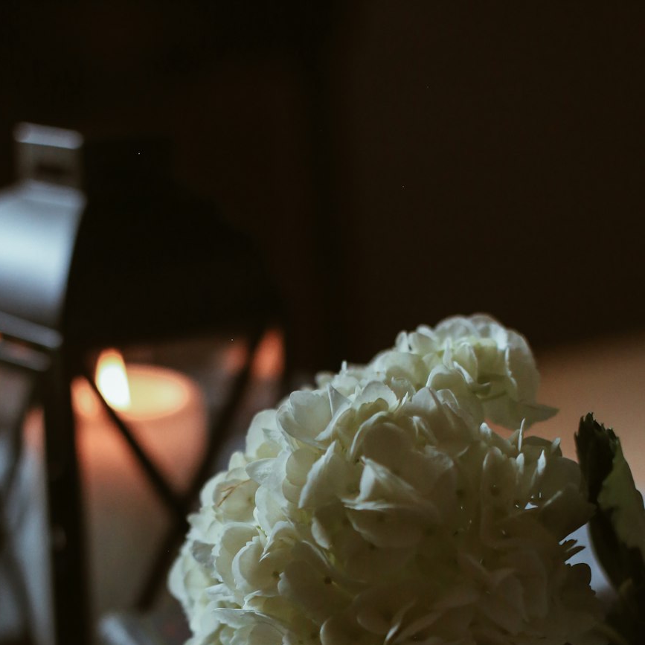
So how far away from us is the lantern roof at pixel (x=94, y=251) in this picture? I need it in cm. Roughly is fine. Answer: 77 cm
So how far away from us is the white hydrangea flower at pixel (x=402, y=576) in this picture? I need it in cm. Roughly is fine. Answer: 57 cm
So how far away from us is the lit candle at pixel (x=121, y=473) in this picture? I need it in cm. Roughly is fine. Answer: 79 cm
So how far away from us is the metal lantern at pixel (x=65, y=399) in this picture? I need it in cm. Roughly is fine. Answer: 76 cm
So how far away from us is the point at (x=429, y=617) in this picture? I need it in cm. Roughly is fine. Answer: 56 cm
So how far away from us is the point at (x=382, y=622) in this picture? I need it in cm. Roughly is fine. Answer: 56 cm
